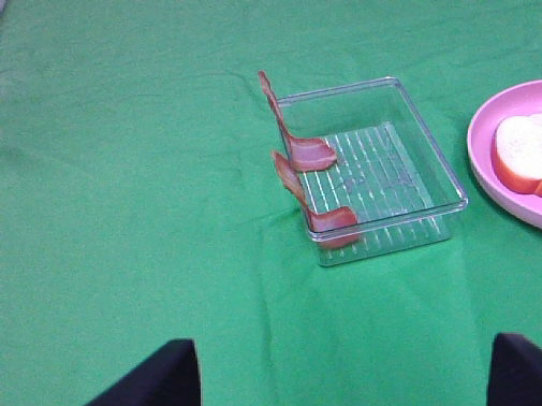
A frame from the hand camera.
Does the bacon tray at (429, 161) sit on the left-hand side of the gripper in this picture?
No

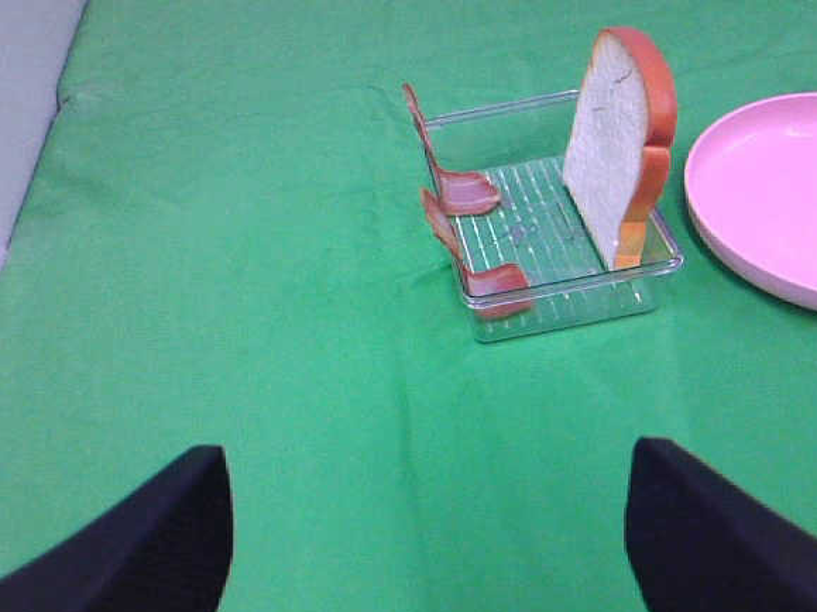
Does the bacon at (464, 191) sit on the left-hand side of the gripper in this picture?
No

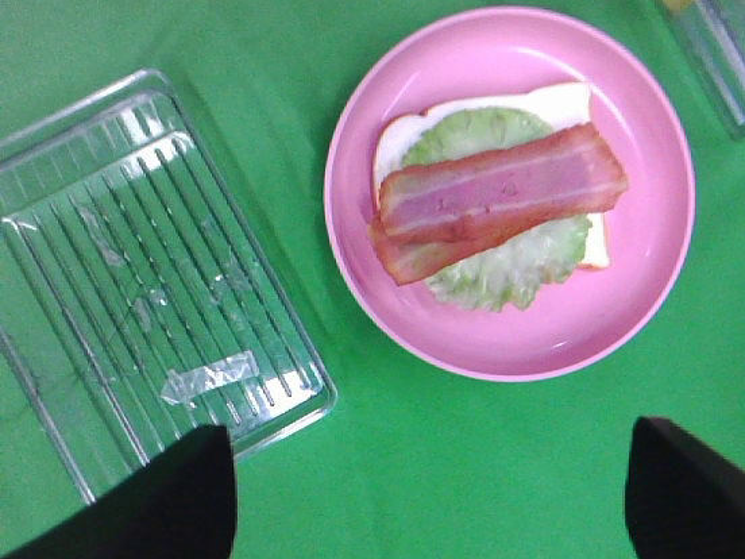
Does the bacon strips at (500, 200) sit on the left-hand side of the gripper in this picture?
No

